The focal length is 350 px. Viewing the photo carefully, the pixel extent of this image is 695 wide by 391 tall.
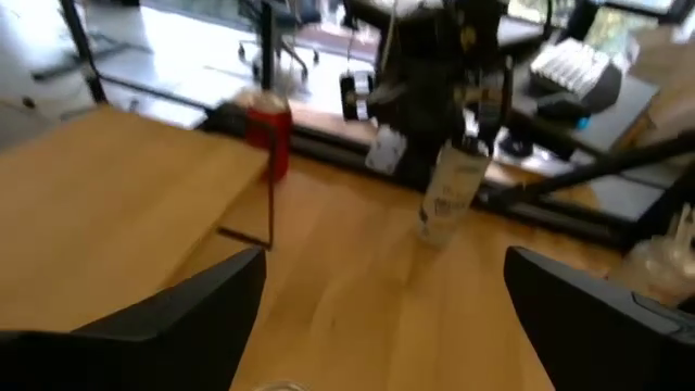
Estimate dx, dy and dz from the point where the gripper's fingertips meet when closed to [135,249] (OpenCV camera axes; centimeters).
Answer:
(-16.4, 1.7, 13.9)

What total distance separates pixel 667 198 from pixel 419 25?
44.8cm

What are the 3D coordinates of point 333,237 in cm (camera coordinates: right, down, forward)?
(-2.3, 5.2, 48.1)

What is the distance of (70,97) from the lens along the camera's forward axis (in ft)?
6.683

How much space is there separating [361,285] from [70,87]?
252.9 cm

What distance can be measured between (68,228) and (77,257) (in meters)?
0.031

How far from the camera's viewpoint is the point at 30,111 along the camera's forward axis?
1881 millimetres

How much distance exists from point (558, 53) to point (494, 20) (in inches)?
30.72

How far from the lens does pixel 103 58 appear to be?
96.28 inches

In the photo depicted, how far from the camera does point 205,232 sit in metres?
0.270

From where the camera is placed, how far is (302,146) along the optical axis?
610mm

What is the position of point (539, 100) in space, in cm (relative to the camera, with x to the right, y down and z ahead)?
(41.8, -21.9, 77.5)

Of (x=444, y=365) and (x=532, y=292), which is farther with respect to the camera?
(x=444, y=365)

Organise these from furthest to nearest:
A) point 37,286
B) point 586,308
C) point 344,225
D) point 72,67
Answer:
point 72,67
point 344,225
point 37,286
point 586,308

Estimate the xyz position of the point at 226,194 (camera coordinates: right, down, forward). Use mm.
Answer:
(-107, -4, 304)

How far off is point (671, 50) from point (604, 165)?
2861 millimetres

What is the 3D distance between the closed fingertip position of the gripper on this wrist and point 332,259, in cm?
35.1

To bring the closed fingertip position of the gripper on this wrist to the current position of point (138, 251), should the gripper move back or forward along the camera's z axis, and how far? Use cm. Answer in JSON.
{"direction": "forward", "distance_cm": 13.8}

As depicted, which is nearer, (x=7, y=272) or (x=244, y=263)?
(x=244, y=263)

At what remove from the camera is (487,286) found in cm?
46.2

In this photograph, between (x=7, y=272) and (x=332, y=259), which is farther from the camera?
(x=332, y=259)

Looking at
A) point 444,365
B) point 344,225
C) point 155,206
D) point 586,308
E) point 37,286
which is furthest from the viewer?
point 344,225

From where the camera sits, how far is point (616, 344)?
6.6 cm

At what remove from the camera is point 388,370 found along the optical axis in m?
0.359

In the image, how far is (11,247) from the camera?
0.234 meters

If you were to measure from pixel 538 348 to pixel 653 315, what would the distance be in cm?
3.3

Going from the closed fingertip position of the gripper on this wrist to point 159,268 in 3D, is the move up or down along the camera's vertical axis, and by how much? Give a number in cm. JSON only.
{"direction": "down", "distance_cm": 2.9}
